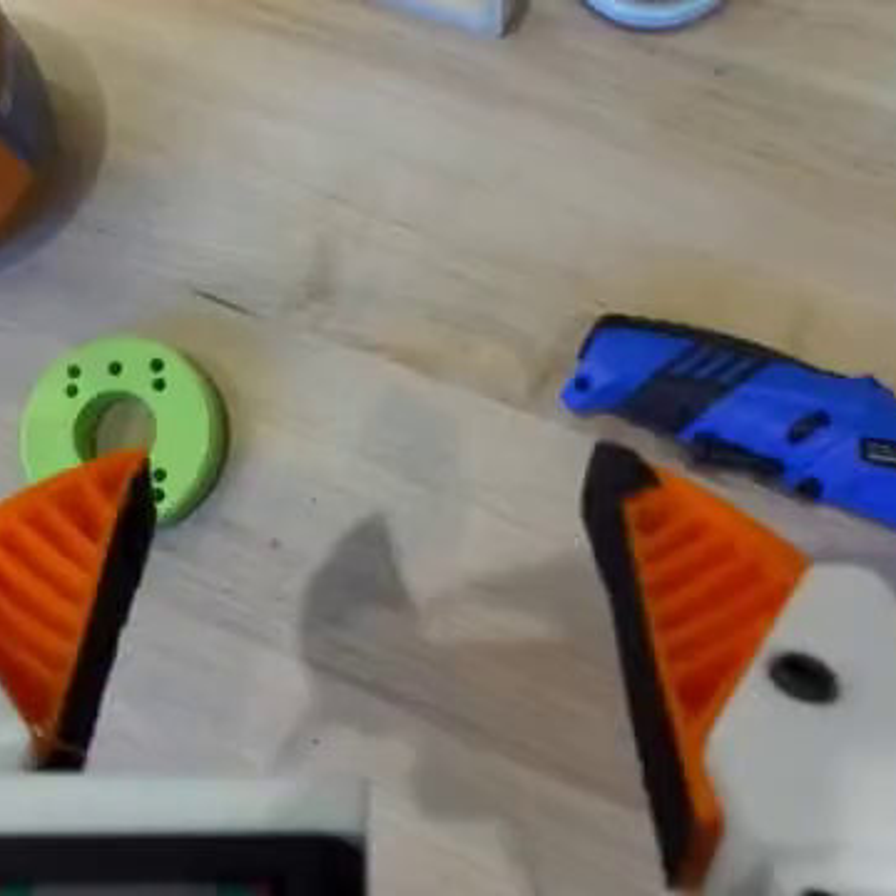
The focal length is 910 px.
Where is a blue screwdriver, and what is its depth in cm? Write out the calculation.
Location: (835, 449)
Endpoints: (834, 506), (877, 381)
Span in pixels = sqrt((877 - 834)**2 + (506 - 381)**2) = 132 px
Real span ~ 5.1 cm
Distance = focal length * real span / span in pixels = 910 * 5.1 / 132 = 35.2 cm
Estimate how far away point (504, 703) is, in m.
0.376
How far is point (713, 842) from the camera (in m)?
0.123
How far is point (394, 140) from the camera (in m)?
0.425
